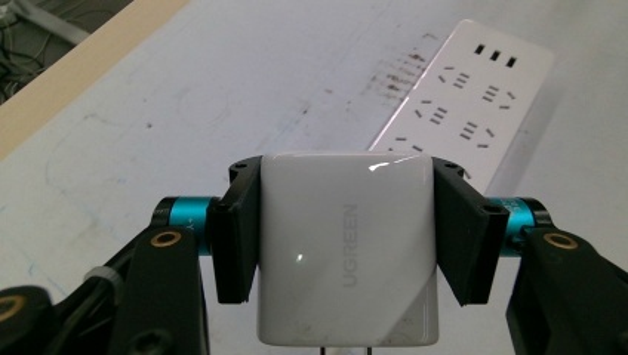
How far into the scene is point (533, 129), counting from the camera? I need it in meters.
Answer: 0.273 meters.
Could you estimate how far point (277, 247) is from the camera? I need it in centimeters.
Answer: 9.4 centimeters.
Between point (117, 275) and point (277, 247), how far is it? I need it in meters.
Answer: 0.041 meters.
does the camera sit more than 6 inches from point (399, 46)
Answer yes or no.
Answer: Yes.
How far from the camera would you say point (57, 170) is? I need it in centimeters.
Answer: 29.1 centimeters.
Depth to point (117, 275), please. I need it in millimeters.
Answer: 70 millimeters.
